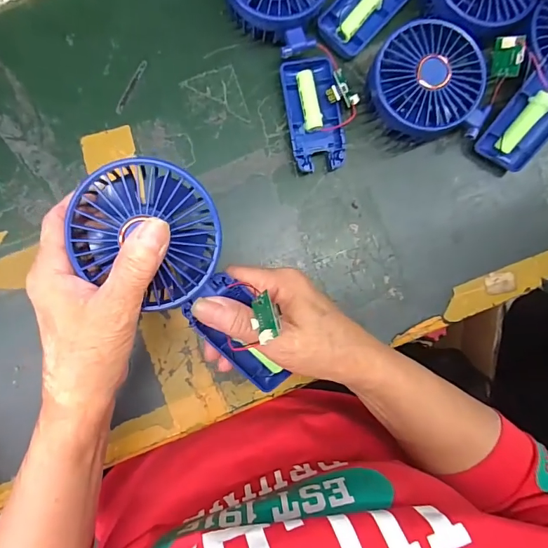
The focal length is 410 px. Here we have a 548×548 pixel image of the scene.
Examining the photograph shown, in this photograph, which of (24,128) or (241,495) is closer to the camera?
(241,495)

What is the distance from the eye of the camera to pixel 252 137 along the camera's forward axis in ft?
1.20

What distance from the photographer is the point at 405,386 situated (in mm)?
282

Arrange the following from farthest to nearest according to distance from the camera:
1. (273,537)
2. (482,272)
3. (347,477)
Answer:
1. (482,272)
2. (347,477)
3. (273,537)

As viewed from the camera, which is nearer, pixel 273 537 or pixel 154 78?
pixel 273 537

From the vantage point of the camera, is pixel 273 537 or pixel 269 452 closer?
pixel 273 537

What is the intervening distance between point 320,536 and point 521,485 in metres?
0.18

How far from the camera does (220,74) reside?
36.5cm

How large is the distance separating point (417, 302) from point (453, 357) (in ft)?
1.77

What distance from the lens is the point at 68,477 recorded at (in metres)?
0.23

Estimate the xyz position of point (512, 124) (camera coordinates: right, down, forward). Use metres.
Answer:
(0.195, -0.122, 0.366)

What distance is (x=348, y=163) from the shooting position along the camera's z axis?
1.223 ft

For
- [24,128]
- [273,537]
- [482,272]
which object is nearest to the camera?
[273,537]

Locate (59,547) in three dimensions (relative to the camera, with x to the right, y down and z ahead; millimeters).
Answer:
(-135, 173, 237)

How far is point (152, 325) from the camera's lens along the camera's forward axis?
346 millimetres

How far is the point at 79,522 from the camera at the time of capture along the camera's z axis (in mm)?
247

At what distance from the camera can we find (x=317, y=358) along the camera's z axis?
26.0 cm

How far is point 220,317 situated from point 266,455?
157 mm

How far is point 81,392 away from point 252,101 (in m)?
0.28

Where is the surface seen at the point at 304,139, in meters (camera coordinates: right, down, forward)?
(0.025, -0.115, 0.365)

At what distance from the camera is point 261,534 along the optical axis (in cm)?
21.4

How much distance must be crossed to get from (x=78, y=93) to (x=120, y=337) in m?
0.24

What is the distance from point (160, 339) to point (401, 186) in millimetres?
253
